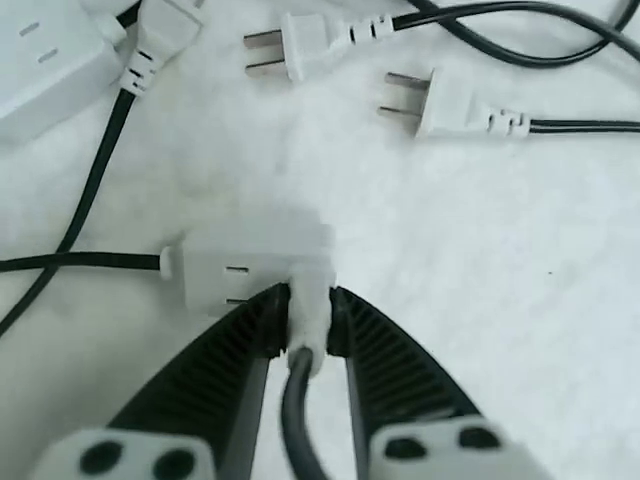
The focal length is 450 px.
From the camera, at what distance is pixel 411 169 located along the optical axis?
15.2 centimetres

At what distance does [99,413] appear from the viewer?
15.3 cm

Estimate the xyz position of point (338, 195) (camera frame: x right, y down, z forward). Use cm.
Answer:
(0.8, -1.3, 15.2)

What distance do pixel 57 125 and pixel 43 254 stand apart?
44 mm

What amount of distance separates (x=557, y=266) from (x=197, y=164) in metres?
0.124

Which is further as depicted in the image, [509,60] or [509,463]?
[509,60]

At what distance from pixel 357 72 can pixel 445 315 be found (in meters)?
0.086

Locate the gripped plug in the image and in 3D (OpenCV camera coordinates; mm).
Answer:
(308, 312), at (-2, 21, 121)

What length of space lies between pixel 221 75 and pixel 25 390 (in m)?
0.125

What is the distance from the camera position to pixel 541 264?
5.94 inches

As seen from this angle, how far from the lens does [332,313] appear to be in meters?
0.124

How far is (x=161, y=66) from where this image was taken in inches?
5.93

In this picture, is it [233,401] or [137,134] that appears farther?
[137,134]

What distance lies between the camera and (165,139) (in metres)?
0.153

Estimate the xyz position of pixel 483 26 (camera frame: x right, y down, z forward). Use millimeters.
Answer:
(55, -67, 149)

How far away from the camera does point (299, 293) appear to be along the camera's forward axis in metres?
0.125

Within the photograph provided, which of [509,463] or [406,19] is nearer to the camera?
[509,463]

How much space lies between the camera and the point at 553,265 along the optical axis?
151mm
